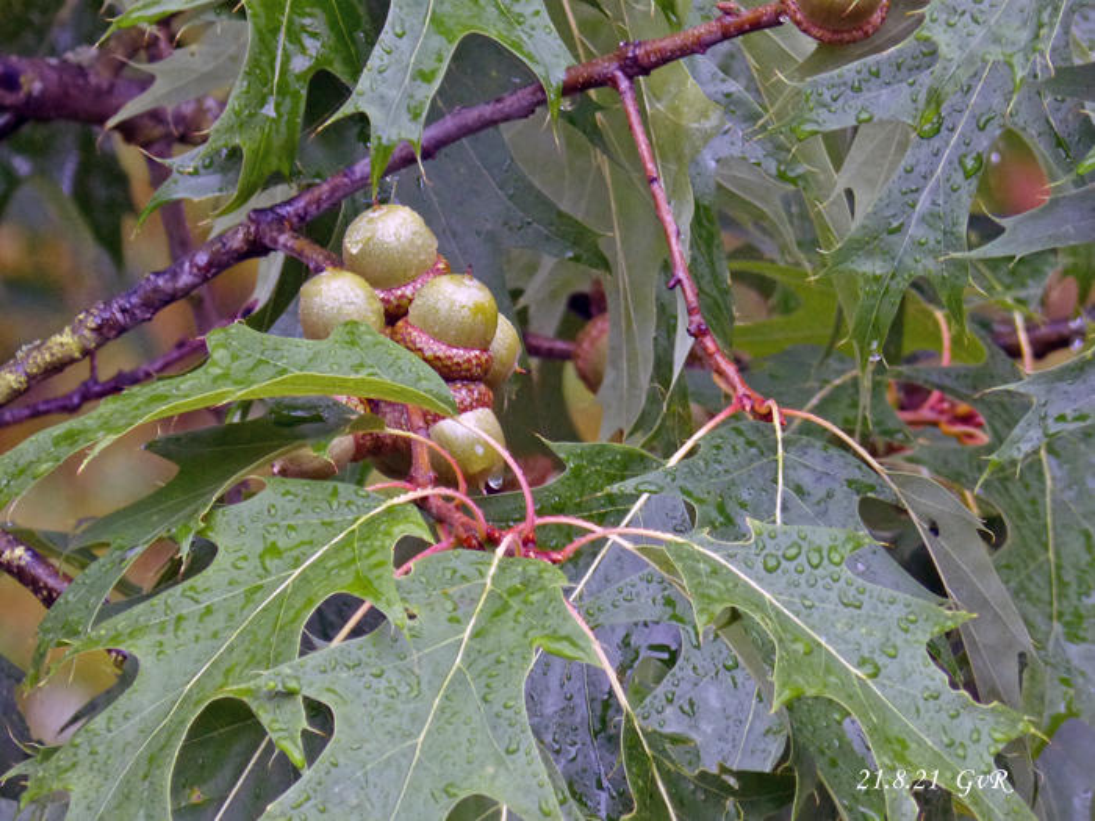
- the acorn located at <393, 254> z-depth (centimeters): 38.7
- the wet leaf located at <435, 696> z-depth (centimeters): 31.2
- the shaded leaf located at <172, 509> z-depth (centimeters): 35.6
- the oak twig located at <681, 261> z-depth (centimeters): 38.2
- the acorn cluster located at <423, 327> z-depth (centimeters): 38.4
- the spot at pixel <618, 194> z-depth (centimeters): 46.5
